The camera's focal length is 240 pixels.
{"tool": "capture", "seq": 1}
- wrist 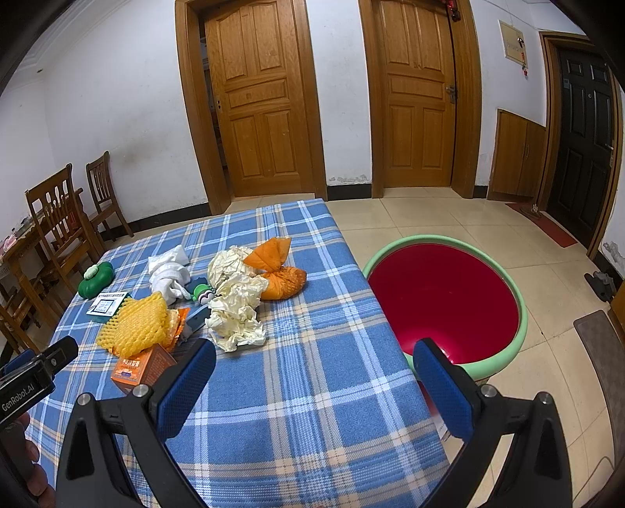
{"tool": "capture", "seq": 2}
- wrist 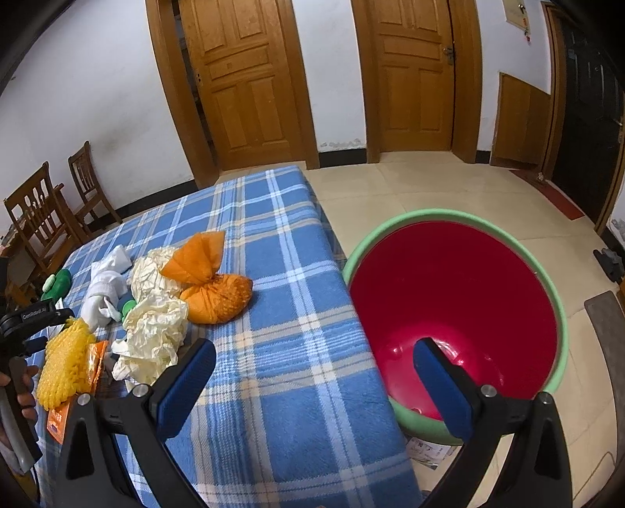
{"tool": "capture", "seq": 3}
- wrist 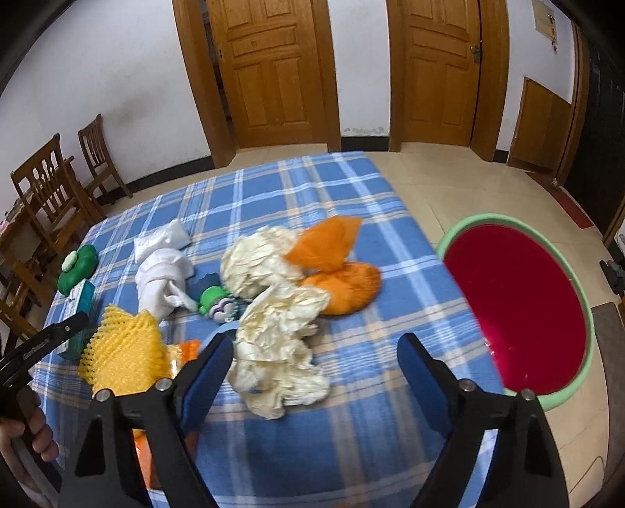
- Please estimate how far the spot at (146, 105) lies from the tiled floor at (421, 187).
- The distance from the spot at (146, 105) to the tiled floor at (421, 187) is 205.5 cm.
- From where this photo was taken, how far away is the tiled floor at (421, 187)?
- In this image, the depth of the tiled floor at (421, 187) is roughly 123.5 cm.
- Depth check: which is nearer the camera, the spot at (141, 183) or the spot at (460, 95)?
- Between the spot at (141, 183) and the spot at (460, 95), the one more in the foreground is the spot at (460, 95).
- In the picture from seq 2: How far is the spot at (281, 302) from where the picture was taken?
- The spot at (281, 302) lies at roughly 17.8 cm from the camera.
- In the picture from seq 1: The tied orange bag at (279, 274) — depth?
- The tied orange bag at (279, 274) lies at roughly 26.3 cm from the camera.
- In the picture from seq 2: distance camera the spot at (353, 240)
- The estimated depth of the spot at (353, 240) from the camera is 106.6 cm.
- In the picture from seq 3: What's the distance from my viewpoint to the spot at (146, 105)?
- From the lens, the spot at (146, 105) is about 115.9 cm away.
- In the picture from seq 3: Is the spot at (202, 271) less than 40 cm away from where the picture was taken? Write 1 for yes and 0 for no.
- 1
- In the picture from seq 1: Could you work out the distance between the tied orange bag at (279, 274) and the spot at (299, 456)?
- The segment joining the tied orange bag at (279, 274) and the spot at (299, 456) has a length of 18.5 cm.
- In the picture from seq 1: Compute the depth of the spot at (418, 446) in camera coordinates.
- The estimated depth of the spot at (418, 446) from the camera is 12.6 cm.
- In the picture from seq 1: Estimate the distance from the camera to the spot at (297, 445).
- The estimated depth of the spot at (297, 445) from the camera is 14.1 cm.
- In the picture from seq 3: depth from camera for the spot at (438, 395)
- The distance from the camera to the spot at (438, 395) is 6.6 cm.
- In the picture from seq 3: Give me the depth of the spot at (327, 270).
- The camera sees the spot at (327, 270) at a depth of 16.1 cm.
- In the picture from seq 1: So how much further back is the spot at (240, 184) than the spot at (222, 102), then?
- From the viewpoint, the spot at (240, 184) is farther than the spot at (222, 102) by approximately 47.9 cm.
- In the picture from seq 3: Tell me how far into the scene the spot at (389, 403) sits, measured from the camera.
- In camera coordinates, the spot at (389, 403) has a depth of 12.7 cm.
